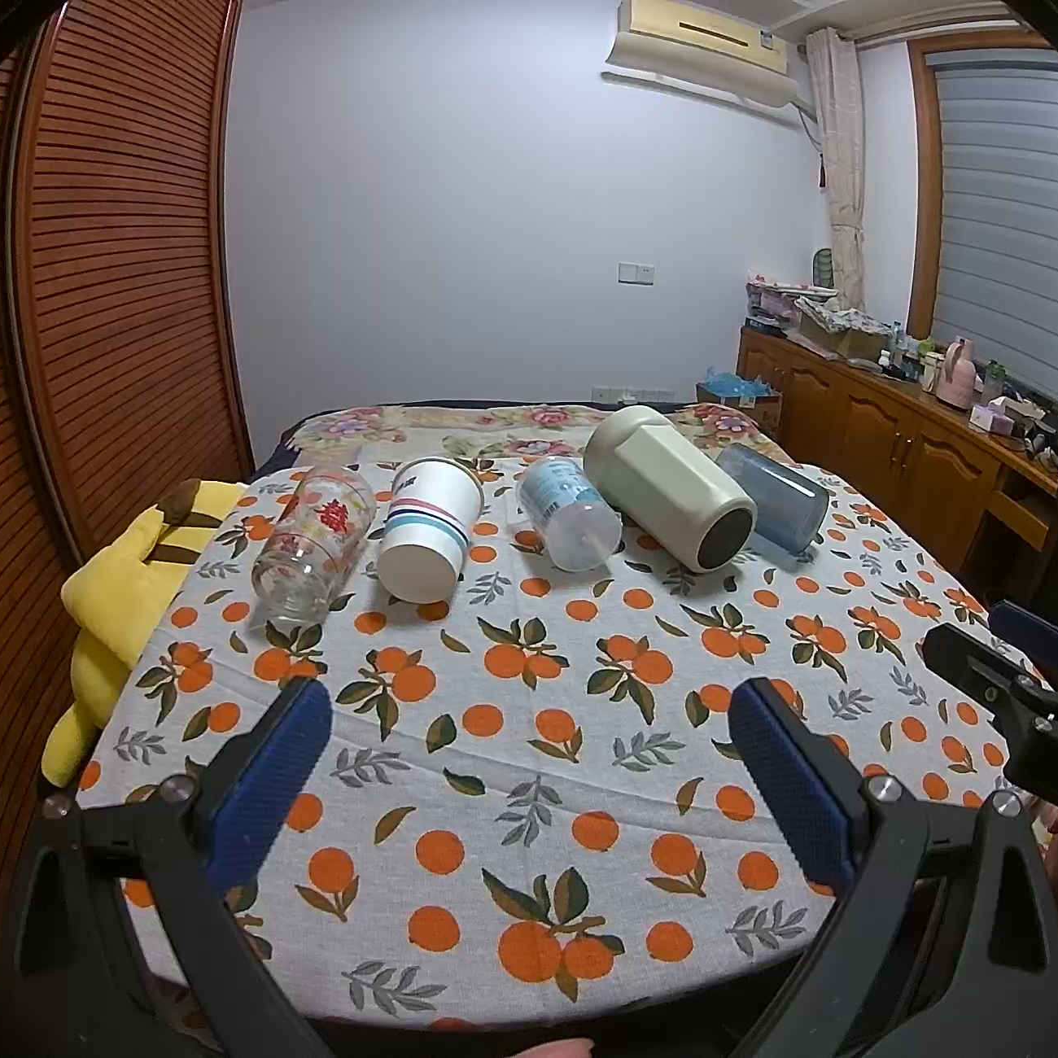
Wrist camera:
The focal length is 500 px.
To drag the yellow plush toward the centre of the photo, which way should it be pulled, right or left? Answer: Right.
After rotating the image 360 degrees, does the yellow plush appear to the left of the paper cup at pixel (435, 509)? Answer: Yes.
